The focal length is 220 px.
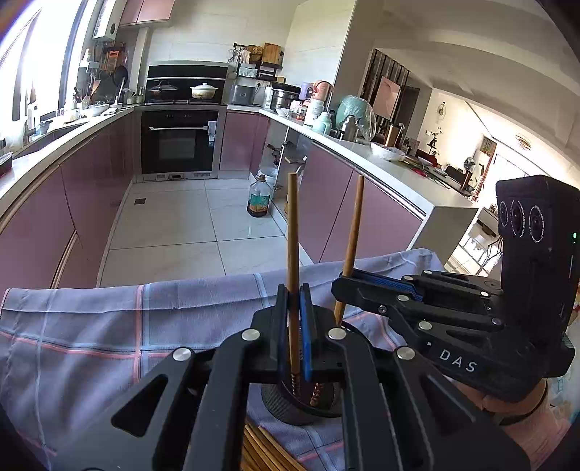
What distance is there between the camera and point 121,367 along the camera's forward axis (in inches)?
6.27

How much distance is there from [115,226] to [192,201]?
28.52 inches

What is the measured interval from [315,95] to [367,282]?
175.1cm

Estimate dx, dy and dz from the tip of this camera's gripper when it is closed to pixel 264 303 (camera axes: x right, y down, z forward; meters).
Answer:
(-0.036, 0.059, 0.162)

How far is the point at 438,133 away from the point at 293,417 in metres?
5.21

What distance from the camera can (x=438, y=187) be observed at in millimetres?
880

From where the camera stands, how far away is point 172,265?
1.20 metres

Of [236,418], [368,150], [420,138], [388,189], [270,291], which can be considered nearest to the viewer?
[236,418]

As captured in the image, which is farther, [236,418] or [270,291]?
[270,291]

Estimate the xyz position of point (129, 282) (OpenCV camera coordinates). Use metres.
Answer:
(-0.921, 0.270, 1.003)

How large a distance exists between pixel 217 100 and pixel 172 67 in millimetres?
696

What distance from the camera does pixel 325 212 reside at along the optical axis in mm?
1173

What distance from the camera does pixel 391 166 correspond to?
91.3cm

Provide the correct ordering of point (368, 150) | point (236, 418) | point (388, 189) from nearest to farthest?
point (236, 418), point (388, 189), point (368, 150)

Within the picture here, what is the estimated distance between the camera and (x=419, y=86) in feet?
10.17

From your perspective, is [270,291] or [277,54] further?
[277,54]

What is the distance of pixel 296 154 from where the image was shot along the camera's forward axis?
158.6 cm

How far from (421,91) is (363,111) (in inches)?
132.39

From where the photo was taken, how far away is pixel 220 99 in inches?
77.77

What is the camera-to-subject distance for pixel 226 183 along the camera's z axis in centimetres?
222.2

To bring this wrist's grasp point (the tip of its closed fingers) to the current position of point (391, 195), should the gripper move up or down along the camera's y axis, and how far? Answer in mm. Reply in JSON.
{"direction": "up", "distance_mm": 181}

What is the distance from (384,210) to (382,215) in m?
0.02

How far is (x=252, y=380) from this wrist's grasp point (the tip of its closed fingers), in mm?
67

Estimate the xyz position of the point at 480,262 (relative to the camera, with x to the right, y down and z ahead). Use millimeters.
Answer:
(3142, 465, 2699)

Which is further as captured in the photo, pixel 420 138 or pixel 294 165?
pixel 420 138

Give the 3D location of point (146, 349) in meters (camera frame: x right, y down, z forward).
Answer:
(-0.167, 0.133, 0.191)

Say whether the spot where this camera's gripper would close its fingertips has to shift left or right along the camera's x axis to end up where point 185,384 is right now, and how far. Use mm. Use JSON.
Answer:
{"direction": "left", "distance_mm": 33}
